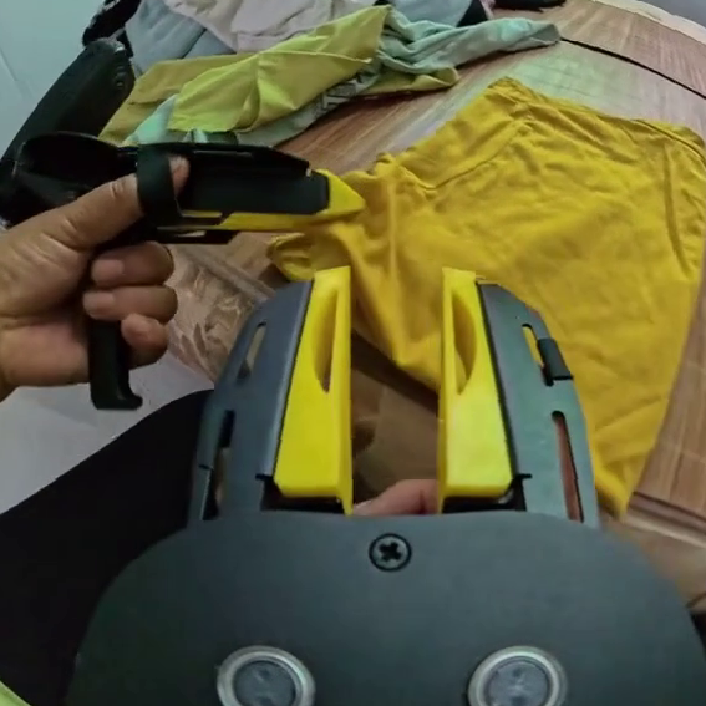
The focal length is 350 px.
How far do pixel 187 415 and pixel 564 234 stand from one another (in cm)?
34.9

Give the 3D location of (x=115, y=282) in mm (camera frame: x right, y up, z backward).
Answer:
(-115, 29, -144)

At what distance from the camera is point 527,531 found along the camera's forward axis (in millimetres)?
50

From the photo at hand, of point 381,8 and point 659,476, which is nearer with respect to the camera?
point 659,476

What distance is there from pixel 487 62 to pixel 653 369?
568 millimetres

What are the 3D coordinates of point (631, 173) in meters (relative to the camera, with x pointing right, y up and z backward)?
(0.313, 0.191, -0.273)

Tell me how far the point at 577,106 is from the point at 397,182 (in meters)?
0.318

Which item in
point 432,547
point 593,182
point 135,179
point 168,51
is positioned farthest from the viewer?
point 168,51

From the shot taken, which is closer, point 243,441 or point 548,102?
point 243,441

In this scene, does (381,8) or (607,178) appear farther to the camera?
(381,8)

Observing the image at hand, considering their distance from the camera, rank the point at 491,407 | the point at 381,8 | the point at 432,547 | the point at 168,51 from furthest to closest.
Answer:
the point at 168,51 → the point at 381,8 → the point at 491,407 → the point at 432,547

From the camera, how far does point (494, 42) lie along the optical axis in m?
0.411

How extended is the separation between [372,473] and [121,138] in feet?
2.096

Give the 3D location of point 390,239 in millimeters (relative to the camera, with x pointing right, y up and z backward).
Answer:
(30, 92, -273)

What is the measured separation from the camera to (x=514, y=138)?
1.014 feet

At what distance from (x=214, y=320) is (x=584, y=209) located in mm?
366

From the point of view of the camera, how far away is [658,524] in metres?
0.170

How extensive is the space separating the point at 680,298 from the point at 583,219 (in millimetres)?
113

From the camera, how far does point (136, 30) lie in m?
0.471

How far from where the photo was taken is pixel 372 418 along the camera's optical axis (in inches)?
9.96

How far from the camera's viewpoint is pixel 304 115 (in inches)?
15.14

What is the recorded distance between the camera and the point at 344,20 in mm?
337

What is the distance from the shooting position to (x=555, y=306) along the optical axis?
236 mm
